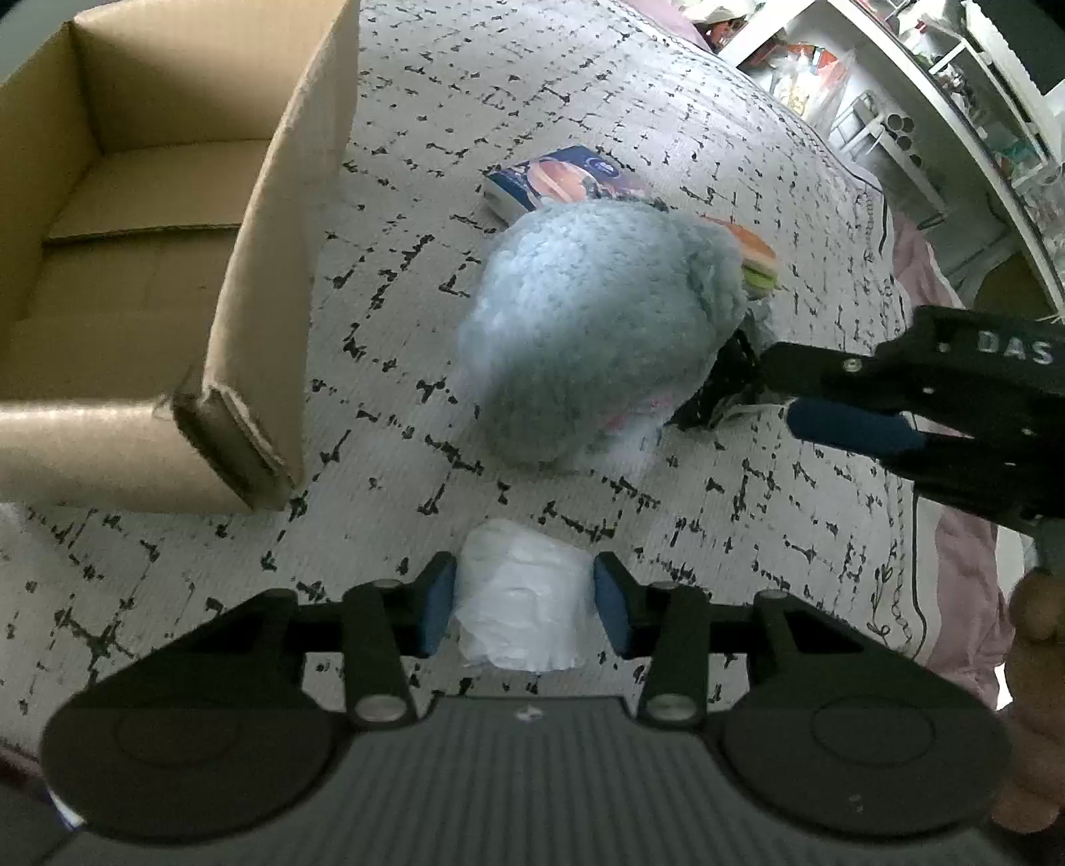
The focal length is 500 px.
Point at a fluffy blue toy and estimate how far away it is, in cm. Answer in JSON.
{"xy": [608, 308], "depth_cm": 13.3}
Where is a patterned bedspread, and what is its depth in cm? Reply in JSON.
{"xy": [737, 509], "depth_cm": 20.8}
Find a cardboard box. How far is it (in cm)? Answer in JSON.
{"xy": [172, 139], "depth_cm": 17.0}
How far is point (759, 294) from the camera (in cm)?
22.0
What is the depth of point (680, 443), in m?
0.207
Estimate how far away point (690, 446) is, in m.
0.209
